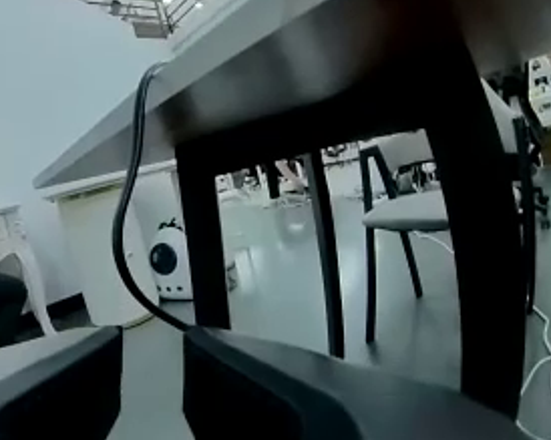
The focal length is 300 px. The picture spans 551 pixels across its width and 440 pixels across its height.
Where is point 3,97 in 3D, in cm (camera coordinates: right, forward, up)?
(-154.7, 120.0, 71.9)

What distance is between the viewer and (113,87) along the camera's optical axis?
6.015 feet

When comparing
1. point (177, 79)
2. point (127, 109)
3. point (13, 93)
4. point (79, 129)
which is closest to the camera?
point (177, 79)

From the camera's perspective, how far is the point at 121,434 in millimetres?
727

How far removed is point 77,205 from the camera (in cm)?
116.7

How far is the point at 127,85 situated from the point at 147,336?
1.771 meters

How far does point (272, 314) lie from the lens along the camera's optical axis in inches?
54.38

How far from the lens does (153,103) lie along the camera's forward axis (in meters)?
0.135

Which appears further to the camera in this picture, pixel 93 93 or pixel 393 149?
pixel 93 93

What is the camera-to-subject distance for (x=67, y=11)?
59.52 inches

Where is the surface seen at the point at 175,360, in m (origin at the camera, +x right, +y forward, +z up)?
(-0.348, 1.105, -0.556)

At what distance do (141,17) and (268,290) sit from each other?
15.176ft

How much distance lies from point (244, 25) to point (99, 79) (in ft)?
7.307

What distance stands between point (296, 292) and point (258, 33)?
153.5cm

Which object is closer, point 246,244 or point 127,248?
point 127,248

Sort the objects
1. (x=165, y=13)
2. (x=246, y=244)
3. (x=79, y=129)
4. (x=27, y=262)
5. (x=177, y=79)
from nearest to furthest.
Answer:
1. (x=177, y=79)
2. (x=27, y=262)
3. (x=79, y=129)
4. (x=246, y=244)
5. (x=165, y=13)

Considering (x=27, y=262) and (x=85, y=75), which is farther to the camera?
(x=85, y=75)

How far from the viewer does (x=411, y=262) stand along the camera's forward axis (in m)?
1.209

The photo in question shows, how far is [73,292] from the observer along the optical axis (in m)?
1.582

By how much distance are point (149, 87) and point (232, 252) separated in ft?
6.740

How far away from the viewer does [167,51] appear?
3910 mm

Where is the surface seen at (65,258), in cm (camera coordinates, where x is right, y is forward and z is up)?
(-123.6, 154.6, -27.3)

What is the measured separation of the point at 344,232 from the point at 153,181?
1.394m
